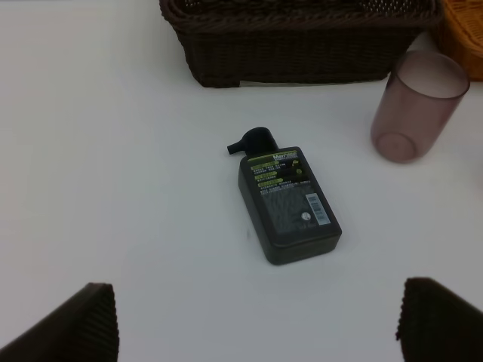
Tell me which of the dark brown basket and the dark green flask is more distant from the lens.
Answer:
the dark brown basket
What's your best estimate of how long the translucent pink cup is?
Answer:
11.2cm
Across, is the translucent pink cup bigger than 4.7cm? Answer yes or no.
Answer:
yes
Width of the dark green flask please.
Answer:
6.8cm
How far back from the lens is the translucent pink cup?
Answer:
41.1cm
